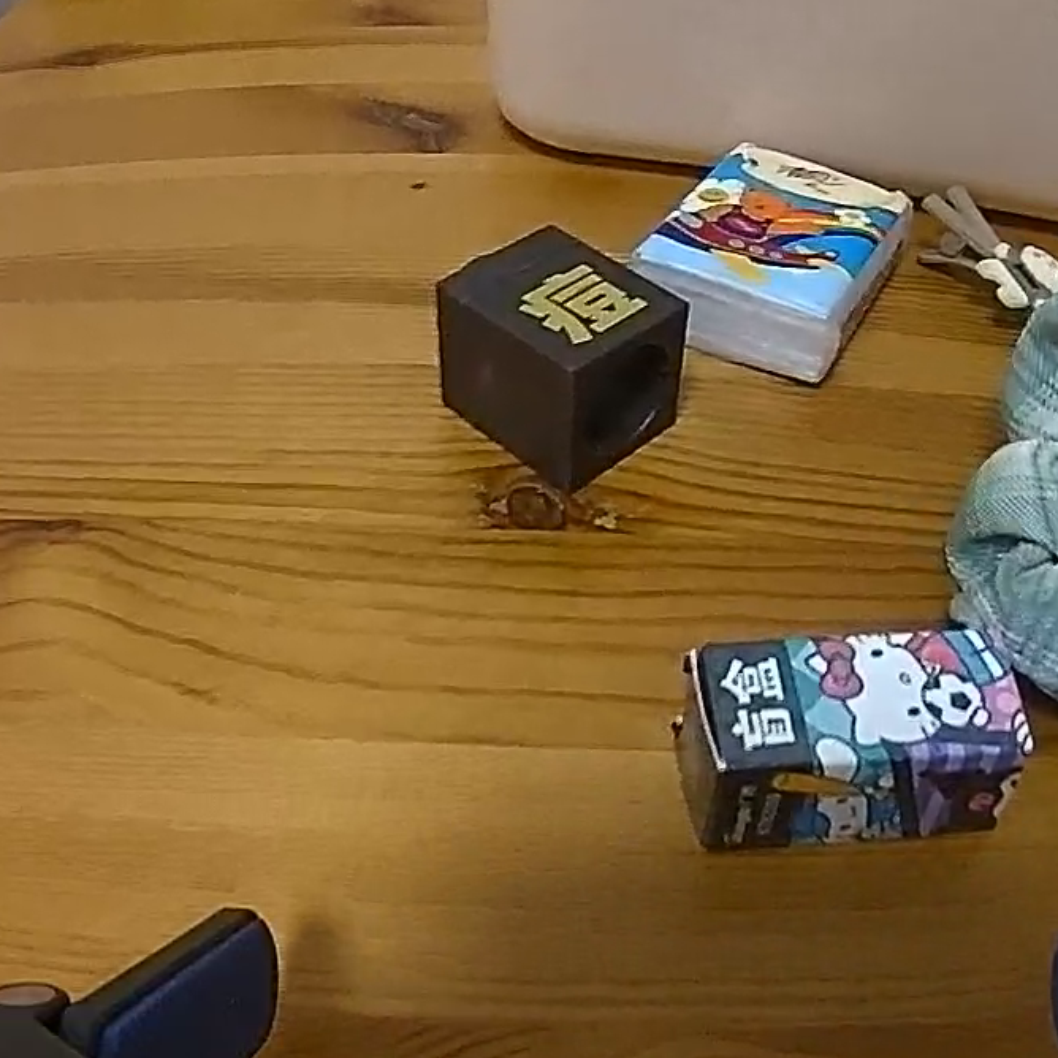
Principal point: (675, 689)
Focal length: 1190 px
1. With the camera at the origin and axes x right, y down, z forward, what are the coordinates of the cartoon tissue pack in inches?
(0.9, -3.3, 9.8)
